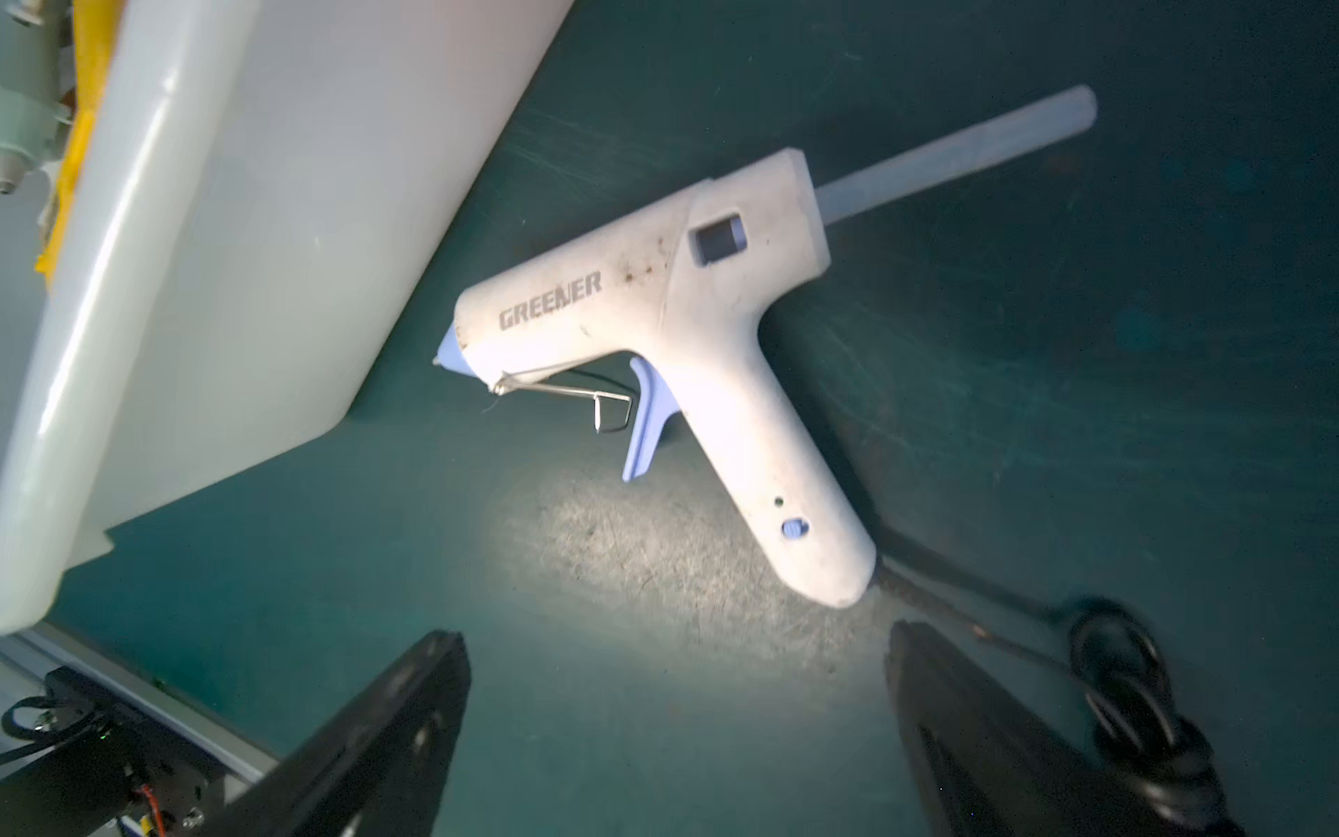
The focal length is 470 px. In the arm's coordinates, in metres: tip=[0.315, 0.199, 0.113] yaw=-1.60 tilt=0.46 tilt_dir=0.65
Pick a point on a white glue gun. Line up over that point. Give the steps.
White glue gun: at (662, 286)
Spot straight below the gripper: (737, 523)
Offset right in the picture ≈ -0.023 m
Offset up in the picture ≈ 0.077 m
Picture right, in the arm's axes = (cos(yaw), sin(yaw)) = (cos(-1.60), sin(-1.60)) = (-0.029, -1.000)
Picture up, in the arm's axes = (-sin(yaw), cos(yaw)) = (1.000, -0.029)
Move = offset right × picture right + offset up × picture up = -0.023 × (-0.029, -1.000) + 0.077 × (1.000, -0.029) = (0.078, 0.021) m
New position = tip + move = (0.315, 0.199) + (0.078, 0.021) = (0.393, 0.220) m
Distance to move = √(0.078² + 0.021²) = 0.081 m
Already lined up (within 0.02 m)? 0.081 ≥ 0.02, so no
